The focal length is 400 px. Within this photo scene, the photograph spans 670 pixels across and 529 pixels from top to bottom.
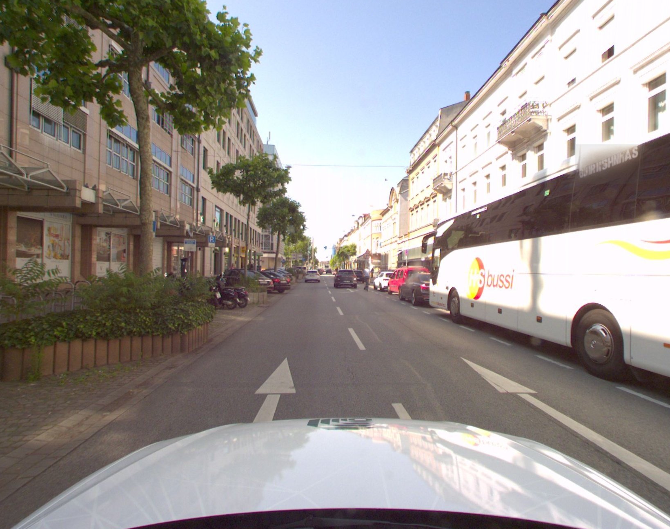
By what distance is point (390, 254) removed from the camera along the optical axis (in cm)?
6743

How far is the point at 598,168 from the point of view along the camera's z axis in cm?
614

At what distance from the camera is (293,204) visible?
31.1 meters

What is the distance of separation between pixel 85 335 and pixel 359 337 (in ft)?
17.4

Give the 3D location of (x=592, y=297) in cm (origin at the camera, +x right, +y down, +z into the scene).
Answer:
(390, 50, 601)

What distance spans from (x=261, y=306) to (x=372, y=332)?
8741mm

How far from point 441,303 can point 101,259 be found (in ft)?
60.4

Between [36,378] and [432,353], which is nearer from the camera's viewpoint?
[36,378]

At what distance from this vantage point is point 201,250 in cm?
3908

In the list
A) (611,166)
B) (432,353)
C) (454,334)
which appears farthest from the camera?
(454,334)

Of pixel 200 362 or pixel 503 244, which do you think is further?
pixel 503 244

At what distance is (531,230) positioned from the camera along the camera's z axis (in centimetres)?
784

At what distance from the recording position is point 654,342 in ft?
16.1

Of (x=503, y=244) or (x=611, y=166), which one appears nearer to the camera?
(x=611, y=166)

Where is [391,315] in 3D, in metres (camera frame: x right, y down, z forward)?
(1.91, 1.70, 13.28)

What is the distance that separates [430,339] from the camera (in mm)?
8648

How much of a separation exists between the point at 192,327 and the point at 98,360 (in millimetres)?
1633

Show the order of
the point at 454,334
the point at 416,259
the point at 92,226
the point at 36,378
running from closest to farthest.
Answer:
the point at 36,378 → the point at 454,334 → the point at 92,226 → the point at 416,259

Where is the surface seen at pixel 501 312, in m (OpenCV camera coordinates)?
(3.69, 1.05, 8.77)

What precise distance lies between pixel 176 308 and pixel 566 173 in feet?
24.2

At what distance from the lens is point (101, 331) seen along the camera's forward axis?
6194 millimetres

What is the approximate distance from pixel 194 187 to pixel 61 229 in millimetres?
17412

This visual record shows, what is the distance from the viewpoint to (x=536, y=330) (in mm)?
7490
